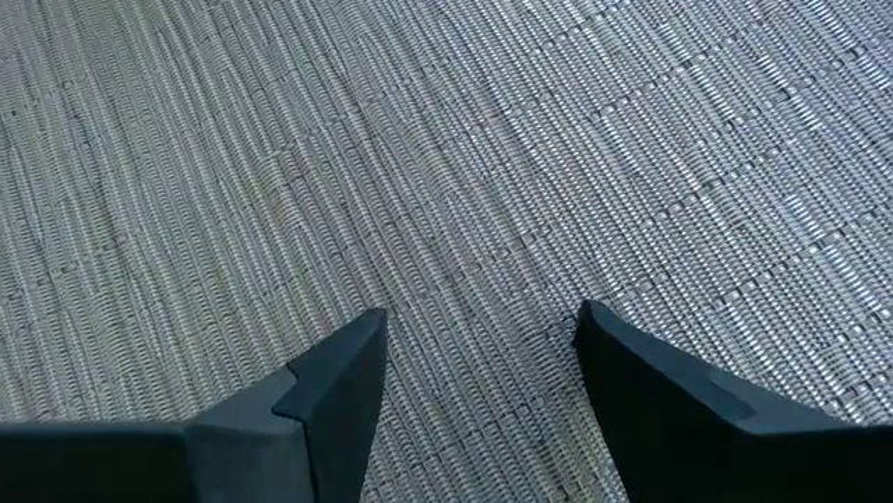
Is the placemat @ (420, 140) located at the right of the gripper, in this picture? no
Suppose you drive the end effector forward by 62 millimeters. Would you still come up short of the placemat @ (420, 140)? no
